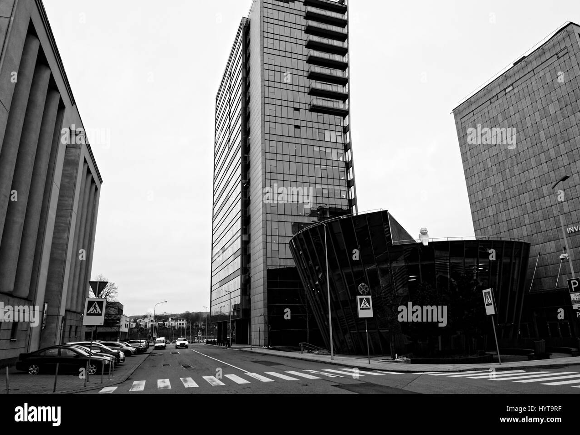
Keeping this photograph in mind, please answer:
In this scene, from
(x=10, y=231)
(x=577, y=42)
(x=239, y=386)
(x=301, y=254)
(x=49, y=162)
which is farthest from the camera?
(x=577, y=42)

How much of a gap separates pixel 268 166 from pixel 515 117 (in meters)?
44.5

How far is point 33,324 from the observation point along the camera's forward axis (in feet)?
86.0

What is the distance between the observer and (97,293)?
13.4m

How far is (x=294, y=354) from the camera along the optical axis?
34.4m

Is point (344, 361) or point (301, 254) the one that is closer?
point (344, 361)

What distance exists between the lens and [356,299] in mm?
32413

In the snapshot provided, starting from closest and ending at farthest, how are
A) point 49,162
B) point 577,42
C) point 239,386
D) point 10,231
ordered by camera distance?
point 239,386, point 10,231, point 49,162, point 577,42

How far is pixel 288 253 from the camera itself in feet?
199

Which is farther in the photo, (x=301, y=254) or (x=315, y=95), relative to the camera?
(x=315, y=95)

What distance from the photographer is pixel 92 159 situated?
46629 mm

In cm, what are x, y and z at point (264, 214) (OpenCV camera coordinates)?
(-445, -56, 6088)

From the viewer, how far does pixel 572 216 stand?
5227 centimetres

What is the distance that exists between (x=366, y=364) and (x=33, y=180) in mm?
26129

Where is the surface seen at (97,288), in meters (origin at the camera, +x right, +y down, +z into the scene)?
(-7.55, 2.77, 13.94)

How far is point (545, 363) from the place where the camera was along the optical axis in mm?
19349

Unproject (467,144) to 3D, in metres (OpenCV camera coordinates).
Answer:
(37.06, -15.36, 74.71)

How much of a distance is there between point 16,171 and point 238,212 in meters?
50.4

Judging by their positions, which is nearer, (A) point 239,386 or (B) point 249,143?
(A) point 239,386

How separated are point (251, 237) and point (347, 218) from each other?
119 ft

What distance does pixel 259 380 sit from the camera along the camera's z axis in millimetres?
14565

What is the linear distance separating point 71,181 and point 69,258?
7982mm

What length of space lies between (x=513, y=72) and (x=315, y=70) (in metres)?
36.3
